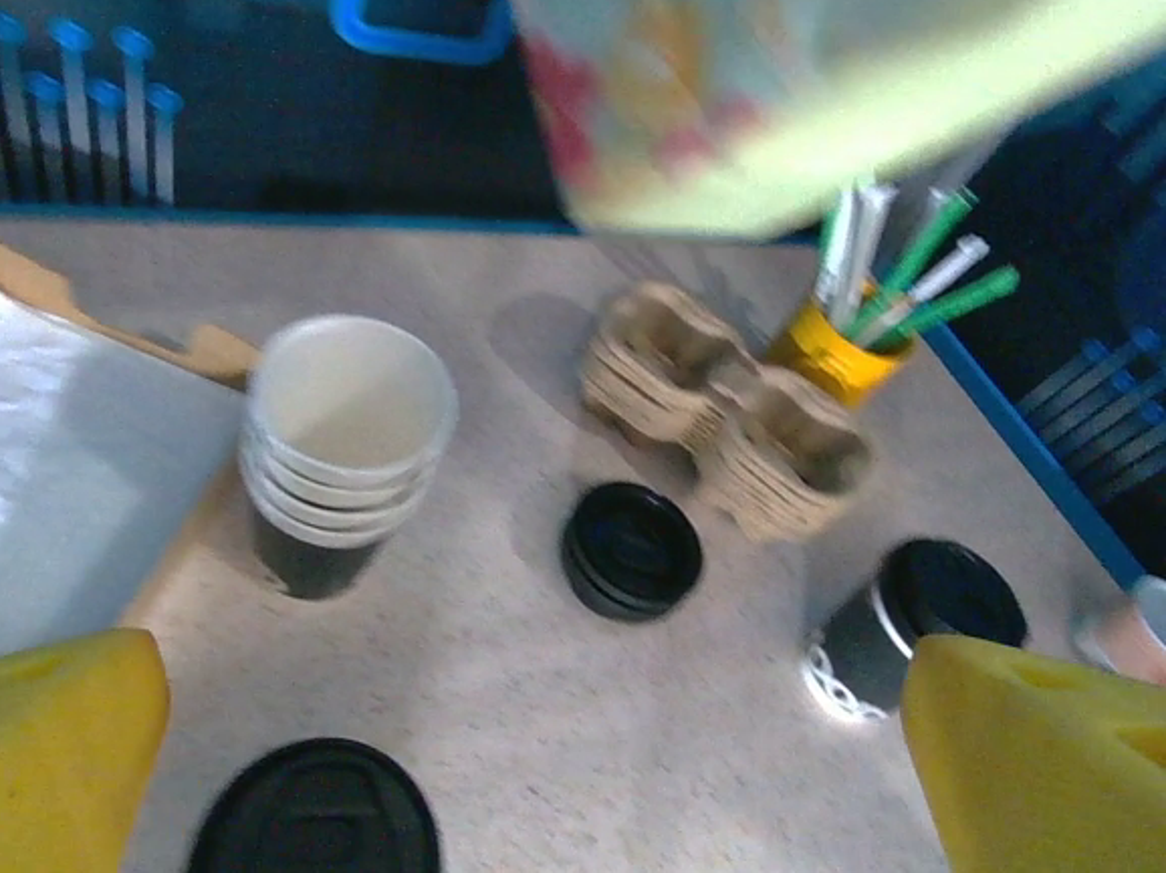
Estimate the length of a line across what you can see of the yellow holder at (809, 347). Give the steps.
Physical span ≈ 8.4 cm
Edge pixels: (790, 323), (888, 378)
Span in pixels = √((888 − 790)² + (378 − 323)²) = 112 px
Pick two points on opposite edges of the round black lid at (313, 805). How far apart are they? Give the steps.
Physical span ≈ 7.4 cm
Edge pixels: (214, 805), (426, 805)
Span in pixels = 426 − 214 = 212 px
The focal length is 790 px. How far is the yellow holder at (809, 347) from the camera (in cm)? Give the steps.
Distance from the camera = focal length × physical span ÷ span in pixels = 790 × 8.4 ÷ 112 = 59.2 cm
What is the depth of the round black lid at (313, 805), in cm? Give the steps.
Distance from the camera = focal length × physical span ÷ span in pixels = 790 × 7.4 ÷ 212 = 27.6 cm
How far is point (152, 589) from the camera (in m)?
0.406
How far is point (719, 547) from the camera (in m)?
0.563
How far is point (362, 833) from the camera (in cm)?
27.2
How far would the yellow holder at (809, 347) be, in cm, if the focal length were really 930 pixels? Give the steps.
Distance from the camera = focal length × physical span ÷ span in pixels = 930 × 8.4 ÷ 112 = 69.8 cm
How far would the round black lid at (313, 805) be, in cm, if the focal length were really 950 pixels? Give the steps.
Distance from the camera = focal length × physical span ÷ span in pixels = 950 × 7.4 ÷ 212 = 33.2 cm
